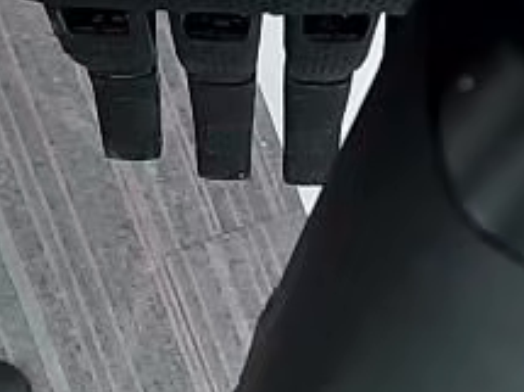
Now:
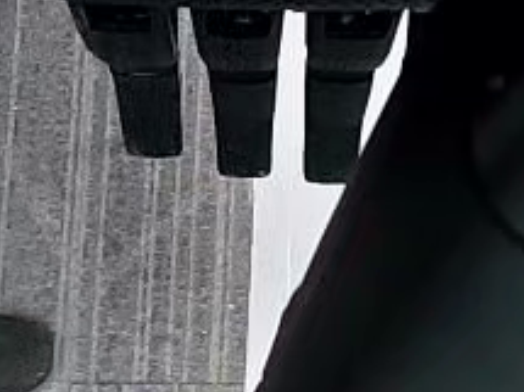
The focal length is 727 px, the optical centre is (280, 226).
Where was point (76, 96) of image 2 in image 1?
hidden
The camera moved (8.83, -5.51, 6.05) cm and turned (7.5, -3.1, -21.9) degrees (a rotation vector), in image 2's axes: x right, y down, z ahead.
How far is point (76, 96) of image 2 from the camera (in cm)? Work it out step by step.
Match in image 1: hidden, so can't triangulate
Depth ≈ 65.8 cm
